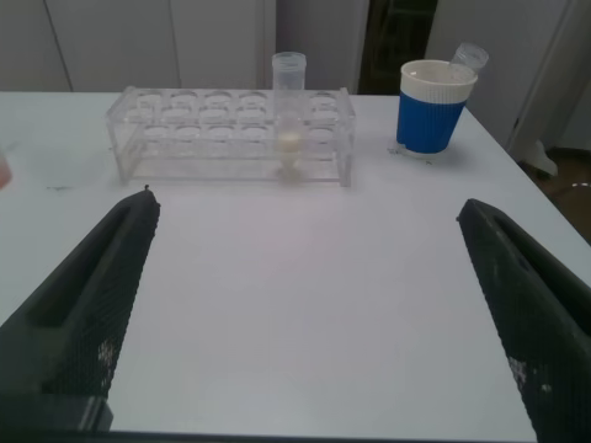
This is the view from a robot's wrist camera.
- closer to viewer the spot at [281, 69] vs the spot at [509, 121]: spot at [281, 69]
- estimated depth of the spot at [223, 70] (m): 1.17
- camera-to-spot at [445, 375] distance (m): 0.26
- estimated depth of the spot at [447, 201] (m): 0.40
